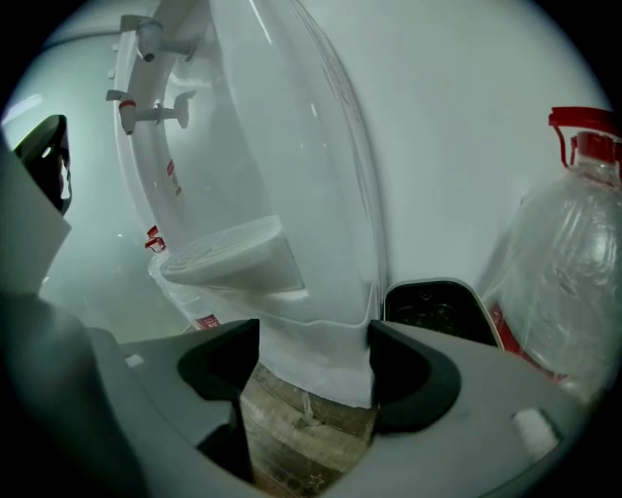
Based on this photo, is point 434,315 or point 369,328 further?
point 434,315

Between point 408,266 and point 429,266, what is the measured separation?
46mm

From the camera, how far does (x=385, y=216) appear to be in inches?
10.46

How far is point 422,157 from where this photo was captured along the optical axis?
0.628 feet

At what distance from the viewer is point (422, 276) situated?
0.284 metres

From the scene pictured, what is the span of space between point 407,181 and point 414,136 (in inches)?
3.15

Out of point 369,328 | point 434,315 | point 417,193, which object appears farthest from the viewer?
point 434,315

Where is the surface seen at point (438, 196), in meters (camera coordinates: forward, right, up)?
(0.206, 0.228, 0.090)

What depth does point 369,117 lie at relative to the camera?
0.650ft

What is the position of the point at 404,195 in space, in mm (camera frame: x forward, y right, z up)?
(234, 171, 93)

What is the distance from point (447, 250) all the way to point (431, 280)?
0.259 feet

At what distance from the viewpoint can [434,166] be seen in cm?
18.8

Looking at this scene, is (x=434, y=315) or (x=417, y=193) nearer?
(x=417, y=193)

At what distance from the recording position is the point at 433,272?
26.8 cm

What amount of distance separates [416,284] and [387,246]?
0.115m

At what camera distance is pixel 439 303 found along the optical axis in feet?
0.869

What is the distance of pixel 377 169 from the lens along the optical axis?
23.4 cm
